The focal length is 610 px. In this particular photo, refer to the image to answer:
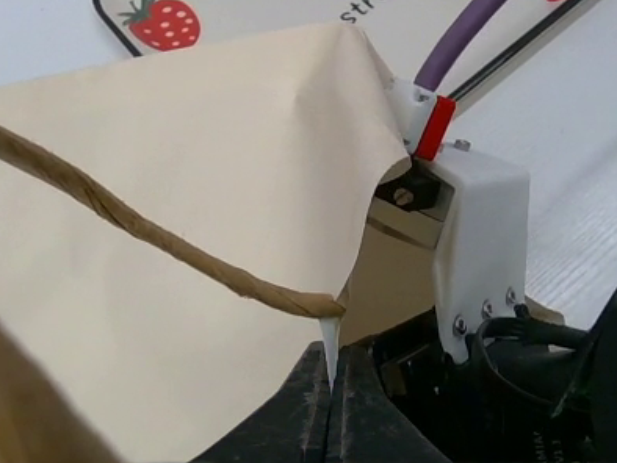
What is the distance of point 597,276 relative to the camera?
0.327 m

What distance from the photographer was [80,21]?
0.472 m

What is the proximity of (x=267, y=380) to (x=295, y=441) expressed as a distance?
0.754 ft

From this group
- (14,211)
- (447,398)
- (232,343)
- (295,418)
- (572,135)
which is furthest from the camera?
(14,211)

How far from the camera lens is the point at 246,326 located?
0.324m

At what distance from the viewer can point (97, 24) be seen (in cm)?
46.6

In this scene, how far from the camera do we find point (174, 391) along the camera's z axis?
32.5 centimetres

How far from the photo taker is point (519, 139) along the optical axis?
0.367m

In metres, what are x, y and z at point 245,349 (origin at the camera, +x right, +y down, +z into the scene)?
(-0.033, 0.062, 0.320)

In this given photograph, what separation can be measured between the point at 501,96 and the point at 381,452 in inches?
13.37

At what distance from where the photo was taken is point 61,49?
0.466 metres

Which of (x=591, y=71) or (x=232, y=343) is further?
(x=591, y=71)

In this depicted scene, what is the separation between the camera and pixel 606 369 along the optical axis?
3.67 inches

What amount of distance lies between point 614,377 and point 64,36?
0.467 meters

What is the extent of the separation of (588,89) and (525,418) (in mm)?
280

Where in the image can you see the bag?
(173, 186)

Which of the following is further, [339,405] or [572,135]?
[572,135]

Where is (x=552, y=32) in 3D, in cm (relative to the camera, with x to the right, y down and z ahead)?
(15.5, -12.7, 38.8)
